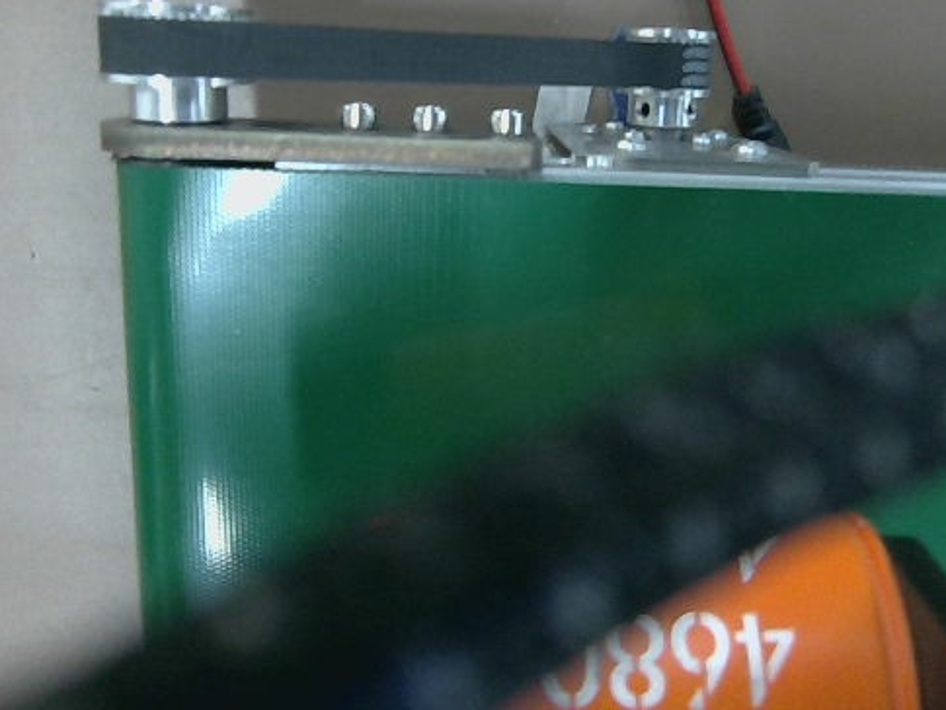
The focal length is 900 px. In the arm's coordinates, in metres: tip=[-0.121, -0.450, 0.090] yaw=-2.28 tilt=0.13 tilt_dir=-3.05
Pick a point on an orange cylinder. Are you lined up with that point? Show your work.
Orange cylinder: pixel (796, 627)
Where the gripper would land: (602, 569)
Offset right in the picture ≈ 0.025 m
Offset up in the picture ≈ 0.005 m (measured parallel to the ground, though from here the point appears below the landing spot)
Picture right, in the arm's axes = (cos(yaw), sin(yaw)) = (cos(-2.28), sin(-2.28)) = (-0.651, -0.759)
Picture up, in the arm's axes = (-sin(yaw), cos(yaw)) = (0.759, -0.651)
Move = offset right × picture right + offset up × picture up = 0.025 × (-0.651, -0.759) + 0.005 × (0.759, -0.651) = (-0.012, -0.022) m
New position = tip + move = (-0.121, -0.450) + (-0.012, -0.022) = (-0.133, -0.472) m
Distance to move = √((-0.012)² + (-0.022)²) = 0.025 m
Lined up (within 0.02 m)? 0.025 ≥ 0.02, so no
